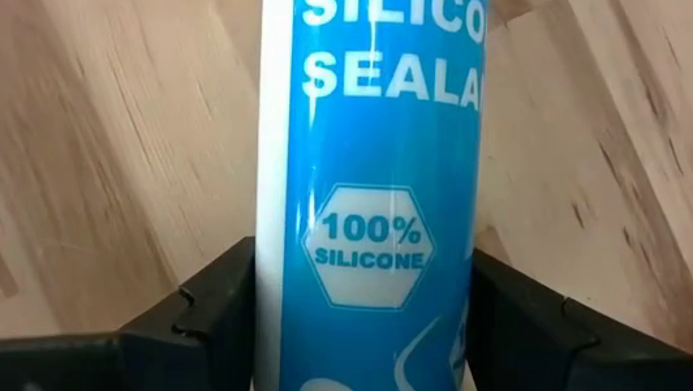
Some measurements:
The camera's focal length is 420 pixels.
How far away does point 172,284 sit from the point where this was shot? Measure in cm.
12.1 cm
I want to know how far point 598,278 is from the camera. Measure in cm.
12.1 cm
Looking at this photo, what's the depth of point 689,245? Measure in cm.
12.1 cm
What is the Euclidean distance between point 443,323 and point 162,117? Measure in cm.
9.5 cm
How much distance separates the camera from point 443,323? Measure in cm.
7.4 cm
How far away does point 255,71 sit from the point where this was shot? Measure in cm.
12.0 cm
